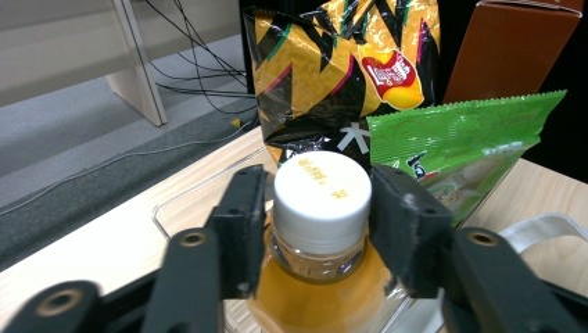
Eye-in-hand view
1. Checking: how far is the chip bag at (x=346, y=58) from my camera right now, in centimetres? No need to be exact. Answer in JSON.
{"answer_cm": 17}
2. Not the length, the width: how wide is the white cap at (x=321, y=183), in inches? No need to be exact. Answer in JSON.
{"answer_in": 1}
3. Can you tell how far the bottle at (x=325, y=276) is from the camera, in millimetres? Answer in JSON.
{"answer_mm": 83}
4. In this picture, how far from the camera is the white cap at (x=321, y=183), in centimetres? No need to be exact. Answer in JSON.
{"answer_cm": 8}
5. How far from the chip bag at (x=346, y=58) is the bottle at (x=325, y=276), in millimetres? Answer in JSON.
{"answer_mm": 127}
